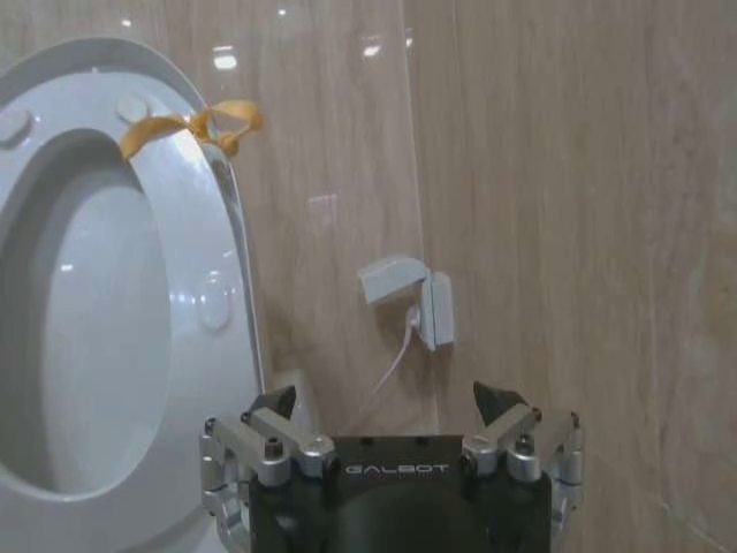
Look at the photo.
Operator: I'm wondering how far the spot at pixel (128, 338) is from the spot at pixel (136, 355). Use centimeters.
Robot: 1.9 cm
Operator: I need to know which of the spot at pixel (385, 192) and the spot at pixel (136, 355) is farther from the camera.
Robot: the spot at pixel (385, 192)
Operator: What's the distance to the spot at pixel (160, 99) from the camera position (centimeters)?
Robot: 45.4 cm
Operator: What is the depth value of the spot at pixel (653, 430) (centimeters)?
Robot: 26.6 cm
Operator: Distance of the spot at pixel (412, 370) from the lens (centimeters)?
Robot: 81.1 cm
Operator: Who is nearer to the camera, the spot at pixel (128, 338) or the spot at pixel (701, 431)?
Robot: the spot at pixel (701, 431)
